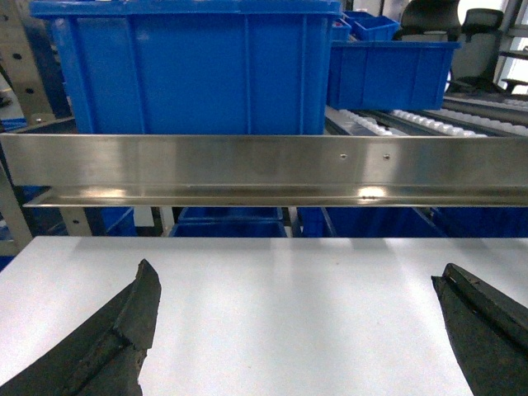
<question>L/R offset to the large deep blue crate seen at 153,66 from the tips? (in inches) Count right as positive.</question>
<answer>-5.8</answer>
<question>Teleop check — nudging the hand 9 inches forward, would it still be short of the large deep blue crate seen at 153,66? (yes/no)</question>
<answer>Yes</answer>
